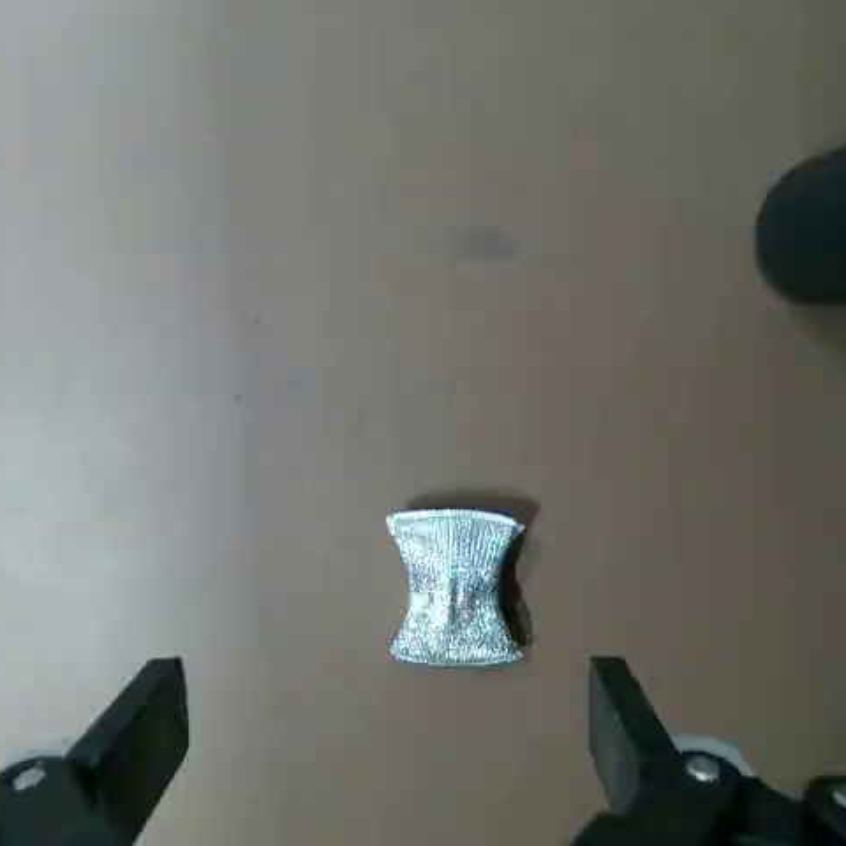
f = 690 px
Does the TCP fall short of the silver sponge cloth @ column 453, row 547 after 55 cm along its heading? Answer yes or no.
no
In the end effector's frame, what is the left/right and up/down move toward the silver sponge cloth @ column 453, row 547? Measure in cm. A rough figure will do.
right 2 cm / down 6 cm
